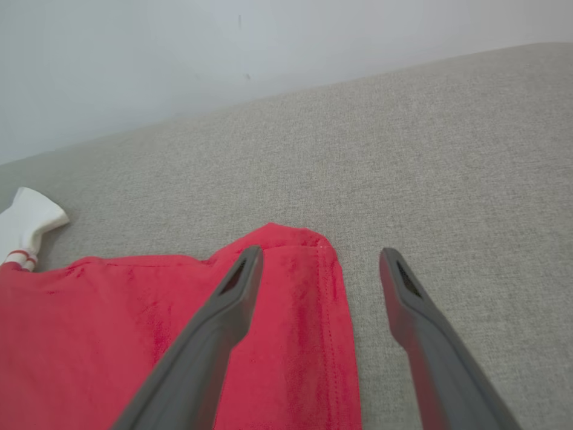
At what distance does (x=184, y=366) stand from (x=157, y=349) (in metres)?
0.130

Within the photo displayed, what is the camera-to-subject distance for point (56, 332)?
0.210m

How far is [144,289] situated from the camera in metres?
0.205

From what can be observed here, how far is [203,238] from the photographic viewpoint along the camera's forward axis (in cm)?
22.6

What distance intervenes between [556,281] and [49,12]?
0.736 m

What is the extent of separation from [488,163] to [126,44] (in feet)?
1.960

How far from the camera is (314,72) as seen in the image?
1.787ft

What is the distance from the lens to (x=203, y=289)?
0.192 m

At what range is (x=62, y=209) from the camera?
319 mm

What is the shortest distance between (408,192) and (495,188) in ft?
0.179

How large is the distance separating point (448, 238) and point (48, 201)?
35.0cm

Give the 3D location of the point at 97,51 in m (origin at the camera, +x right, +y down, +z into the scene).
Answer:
(-0.324, -0.280, 0.565)

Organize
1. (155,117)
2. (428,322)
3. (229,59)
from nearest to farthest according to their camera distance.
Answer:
1. (428,322)
2. (229,59)
3. (155,117)

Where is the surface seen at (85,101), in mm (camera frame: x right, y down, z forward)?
(-398, -225, 653)

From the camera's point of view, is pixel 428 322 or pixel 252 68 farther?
pixel 252 68

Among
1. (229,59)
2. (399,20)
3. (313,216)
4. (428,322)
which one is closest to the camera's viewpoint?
(428,322)

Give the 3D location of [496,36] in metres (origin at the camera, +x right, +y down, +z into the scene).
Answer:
(0.337, -0.290, 0.451)

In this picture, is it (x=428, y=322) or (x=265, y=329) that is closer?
(x=428, y=322)

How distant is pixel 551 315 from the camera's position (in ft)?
0.423

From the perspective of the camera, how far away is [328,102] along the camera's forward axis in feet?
0.923

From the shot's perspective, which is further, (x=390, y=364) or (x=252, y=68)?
(x=252, y=68)

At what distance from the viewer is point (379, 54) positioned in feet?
1.653

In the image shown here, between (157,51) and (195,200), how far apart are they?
16.86 inches
